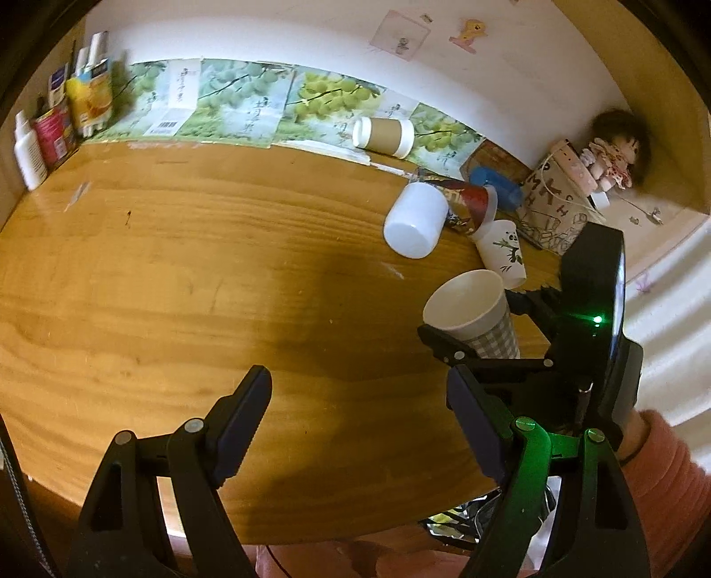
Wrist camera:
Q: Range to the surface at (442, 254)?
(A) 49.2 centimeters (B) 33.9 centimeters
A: (B) 33.9 centimeters
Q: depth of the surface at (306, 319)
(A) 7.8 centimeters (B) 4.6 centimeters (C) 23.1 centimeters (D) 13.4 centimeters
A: (C) 23.1 centimeters
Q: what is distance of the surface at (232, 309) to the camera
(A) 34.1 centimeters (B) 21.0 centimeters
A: (B) 21.0 centimeters
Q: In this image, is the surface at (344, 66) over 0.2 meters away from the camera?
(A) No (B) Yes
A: (B) Yes
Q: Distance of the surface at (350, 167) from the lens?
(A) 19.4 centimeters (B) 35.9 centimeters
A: (B) 35.9 centimeters
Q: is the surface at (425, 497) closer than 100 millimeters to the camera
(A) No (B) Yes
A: (A) No
